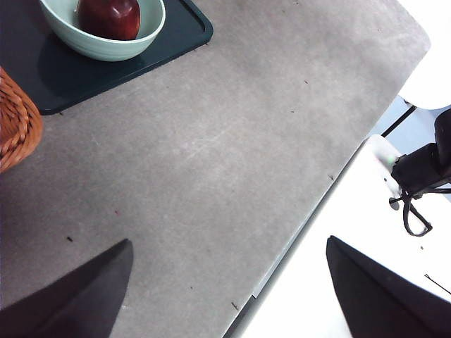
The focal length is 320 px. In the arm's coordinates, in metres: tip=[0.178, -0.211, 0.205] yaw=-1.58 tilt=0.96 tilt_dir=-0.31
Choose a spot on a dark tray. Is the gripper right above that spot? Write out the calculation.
Dark tray: at (57, 77)
Spot straight below the gripper: (147, 310)
Error right in the image ~ -0.119 m
Error up in the image ~ 0.206 m
Image right, in the arm's axes = (cos(yaw), sin(yaw)) = (cos(-1.58), sin(-1.58)) = (-0.009, -1.000)
Image up, in the arm's axes = (-sin(yaw), cos(yaw)) = (1.000, -0.009)
Move = error right * image right + error up * image up = -0.119 * (-0.009, -1.000) + 0.206 * (1.000, -0.009) = (0.207, 0.117) m
Target = tip + move = (0.178, -0.211) + (0.207, 0.117) = (0.385, -0.094) m
Length of the move = sqrt(0.207**2 + 0.117**2) = 0.238 m
Lined up (within 0.02 m)? 0.238 >= 0.02, so no
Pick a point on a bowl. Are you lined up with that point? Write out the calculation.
Bowl: at (149, 27)
Spot straight below the gripper: (147, 310)
Error right in the image ~ -0.044 m
Error up in the image ~ 0.281 m
Image right, in the arm's axes = (cos(yaw), sin(yaw)) = (cos(-1.58), sin(-1.58)) = (-0.009, -1.000)
Image up, in the arm's axes = (-sin(yaw), cos(yaw)) = (1.000, -0.009)
Move = error right * image right + error up * image up = -0.044 * (-0.009, -1.000) + 0.281 * (1.000, -0.009) = (0.281, 0.041) m
Target = tip + move = (0.178, -0.211) + (0.281, 0.041) = (0.459, -0.170) m
Length of the move = sqrt(0.281**2 + 0.041**2) = 0.284 m
Lined up (within 0.02 m)? 0.284 >= 0.02, so no
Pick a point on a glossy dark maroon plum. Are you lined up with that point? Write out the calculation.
Glossy dark maroon plum: at (110, 19)
Spot straight below the gripper: (147, 310)
Error right in the image ~ -0.081 m
Error up in the image ~ 0.249 m
Image right, in the arm's axes = (cos(yaw), sin(yaw)) = (cos(-1.58), sin(-1.58)) = (-0.009, -1.000)
Image up, in the arm's axes = (-sin(yaw), cos(yaw)) = (1.000, -0.009)
Move = error right * image right + error up * image up = -0.081 * (-0.009, -1.000) + 0.249 * (1.000, -0.009) = (0.250, 0.079) m
Target = tip + move = (0.178, -0.211) + (0.250, 0.079) = (0.428, -0.132) m
Length of the move = sqrt(0.250**2 + 0.079**2) = 0.262 m
Lined up (within 0.02 m)? 0.262 >= 0.02, so no
